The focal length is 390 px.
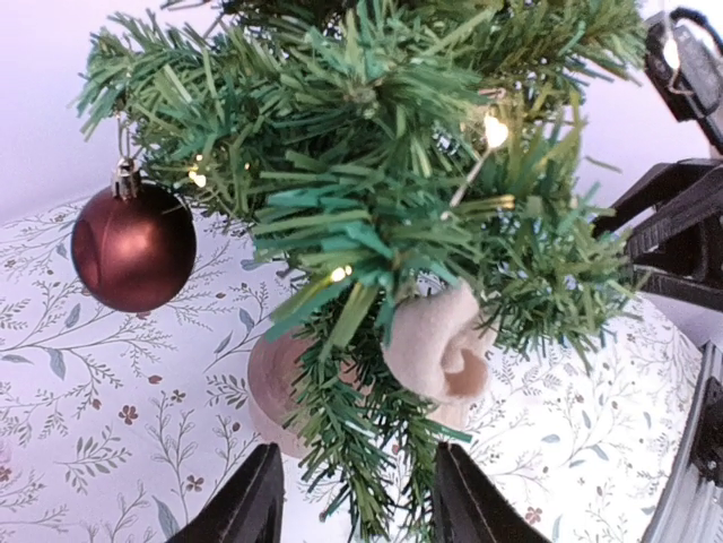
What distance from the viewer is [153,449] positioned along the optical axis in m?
0.243

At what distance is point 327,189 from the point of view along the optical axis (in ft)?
0.282

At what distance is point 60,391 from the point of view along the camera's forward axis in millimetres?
248

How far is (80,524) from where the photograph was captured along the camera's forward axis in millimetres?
183

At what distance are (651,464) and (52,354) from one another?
0.627 m

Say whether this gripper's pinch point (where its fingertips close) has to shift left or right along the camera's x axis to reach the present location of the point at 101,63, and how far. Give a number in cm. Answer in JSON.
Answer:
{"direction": "left", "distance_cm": 7.4}

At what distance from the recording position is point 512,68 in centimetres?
10.3

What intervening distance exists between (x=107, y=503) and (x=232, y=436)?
115 millimetres

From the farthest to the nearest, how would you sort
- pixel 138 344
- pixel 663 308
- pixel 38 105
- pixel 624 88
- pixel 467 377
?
pixel 663 308, pixel 624 88, pixel 38 105, pixel 138 344, pixel 467 377

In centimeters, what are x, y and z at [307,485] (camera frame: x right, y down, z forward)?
(-3.7, 16.3, 25.3)

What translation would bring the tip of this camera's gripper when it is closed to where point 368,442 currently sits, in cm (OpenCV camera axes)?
(0.4, 2.0, 5.2)

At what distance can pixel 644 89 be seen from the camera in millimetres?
483

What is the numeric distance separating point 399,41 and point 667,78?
15.8 centimetres

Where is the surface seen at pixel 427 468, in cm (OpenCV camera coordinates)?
(2.6, 7.7, 13.1)

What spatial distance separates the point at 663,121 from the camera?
475mm

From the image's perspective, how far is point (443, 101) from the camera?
0.252 ft

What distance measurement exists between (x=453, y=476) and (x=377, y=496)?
66 mm

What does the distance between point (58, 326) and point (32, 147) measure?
9.88 inches

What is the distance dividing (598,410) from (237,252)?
44.4 cm

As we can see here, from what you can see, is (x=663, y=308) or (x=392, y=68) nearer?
(x=392, y=68)

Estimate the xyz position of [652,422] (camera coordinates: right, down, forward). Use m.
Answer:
(0.361, 0.191, 0.350)

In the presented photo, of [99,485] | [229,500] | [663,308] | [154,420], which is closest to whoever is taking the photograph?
[229,500]

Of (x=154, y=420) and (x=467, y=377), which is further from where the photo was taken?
(x=154, y=420)

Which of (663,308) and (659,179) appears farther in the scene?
(663,308)

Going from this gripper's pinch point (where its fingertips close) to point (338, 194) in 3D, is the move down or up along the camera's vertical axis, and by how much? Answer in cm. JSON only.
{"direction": "up", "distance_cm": 6.8}

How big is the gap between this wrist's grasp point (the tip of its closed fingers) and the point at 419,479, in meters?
0.051

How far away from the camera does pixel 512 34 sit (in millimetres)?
95
